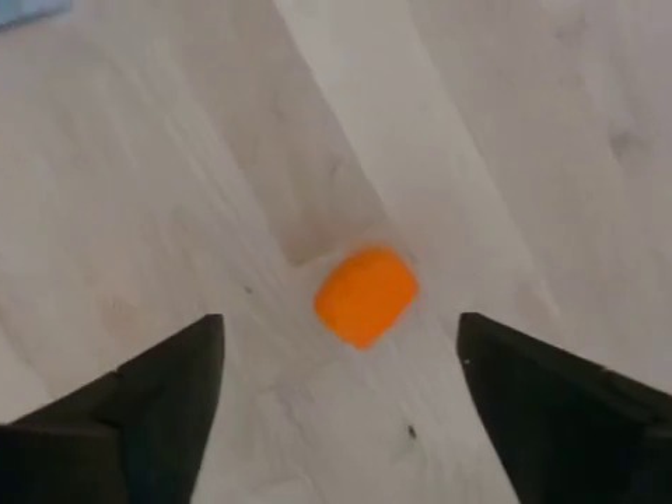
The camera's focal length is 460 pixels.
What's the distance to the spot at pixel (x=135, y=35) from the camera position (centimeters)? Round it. 19
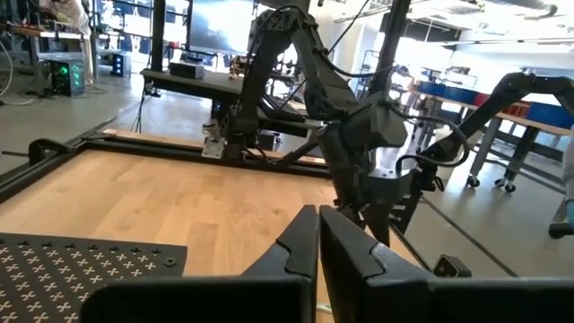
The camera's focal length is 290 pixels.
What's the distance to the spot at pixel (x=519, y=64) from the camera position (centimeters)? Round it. 435
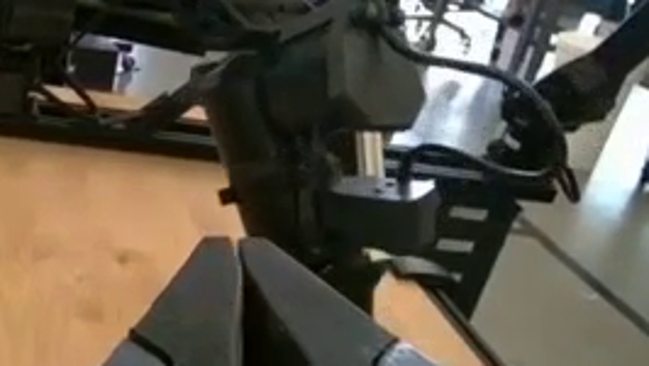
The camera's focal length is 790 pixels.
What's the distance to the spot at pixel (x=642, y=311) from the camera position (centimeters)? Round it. 299
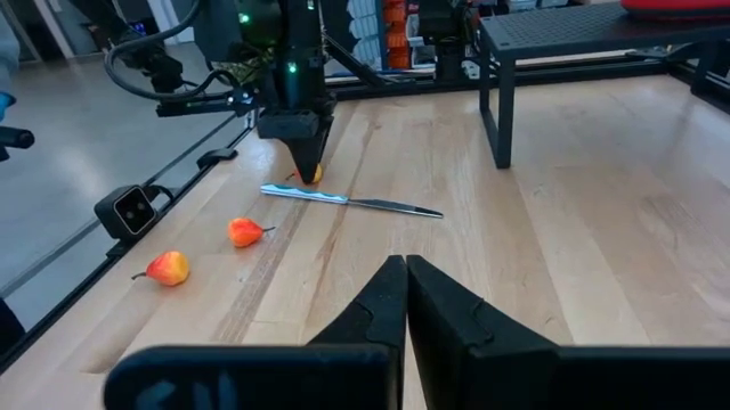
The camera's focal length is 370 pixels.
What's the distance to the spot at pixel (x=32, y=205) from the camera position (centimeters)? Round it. 247
